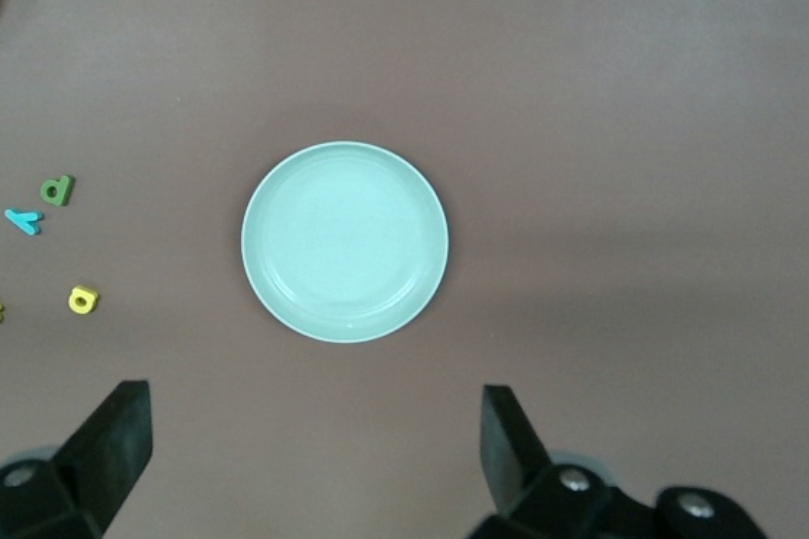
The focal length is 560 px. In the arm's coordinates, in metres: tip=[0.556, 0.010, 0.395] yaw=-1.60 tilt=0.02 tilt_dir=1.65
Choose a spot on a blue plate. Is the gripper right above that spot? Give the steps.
Blue plate: at (346, 227)
Spot straight below the gripper: (349, 206)
Offset right in the picture ≈ -0.003 m
Offset up in the picture ≈ -0.021 m
Picture right, in the arm's axes = (cos(yaw), sin(yaw)) = (cos(-1.60), sin(-1.60)) = (-0.029, -1.000)
Picture up, in the arm's axes = (-sin(yaw), cos(yaw)) = (1.000, -0.029)
Move = offset right * picture right + offset up * picture up = -0.003 * (-0.029, -1.000) + (-0.021) * (1.000, -0.029) = (-0.021, 0.004) m
Goal = tip + move = (0.556, 0.010) + (-0.021, 0.004) = (0.535, 0.014) m
Distance to move = sqrt((-0.021)^2 + 0.004^2) = 0.021 m
Lined up (within 0.02 m)? 0.021 >= 0.02, so no
